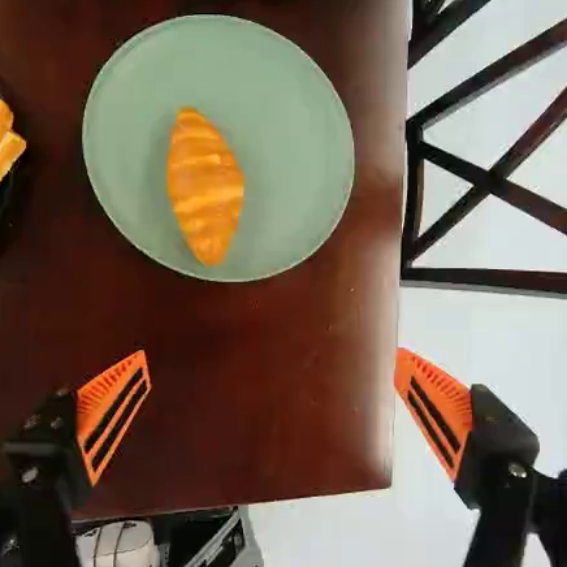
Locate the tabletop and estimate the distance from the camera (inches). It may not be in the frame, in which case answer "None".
[247, 440], 12.2 inches

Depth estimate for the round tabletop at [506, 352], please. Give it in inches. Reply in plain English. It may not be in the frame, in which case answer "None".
None

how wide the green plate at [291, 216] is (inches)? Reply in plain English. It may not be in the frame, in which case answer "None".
10.1 inches, roughly.

